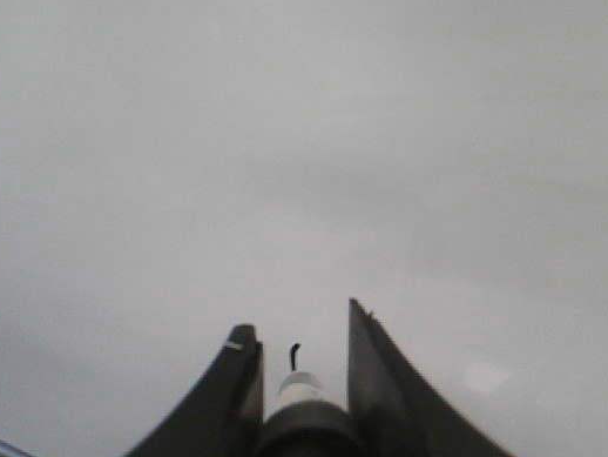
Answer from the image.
Query: Would you say the point at (129, 167) sits under 40 cm away from the camera?
Result: Yes.
Query: Would you say the point at (7, 112) sits under 56 cm away from the camera?
Result: Yes.
Query: Would you say the point at (290, 430) sits under 4 cm away from the camera?
Result: No.
